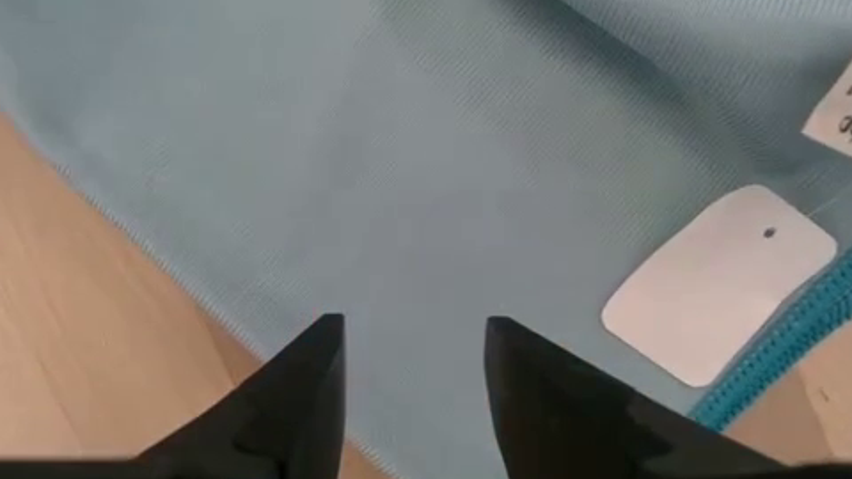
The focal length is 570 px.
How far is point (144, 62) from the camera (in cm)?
15.2
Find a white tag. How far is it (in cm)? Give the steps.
Pixel: (702, 295)
Edge pixels: (644, 355), (790, 207)
Apparent size = √((790 − 644)² + (355 − 207)²) = 208 px
True size ≈ 5.3 cm
Distance = focal length × true size / apparent size = 570 × 5.3 / 208 = 14.5 cm
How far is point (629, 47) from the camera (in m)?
0.144
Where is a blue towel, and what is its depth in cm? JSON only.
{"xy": [398, 128], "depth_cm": 14.9}
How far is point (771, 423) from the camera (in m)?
0.148
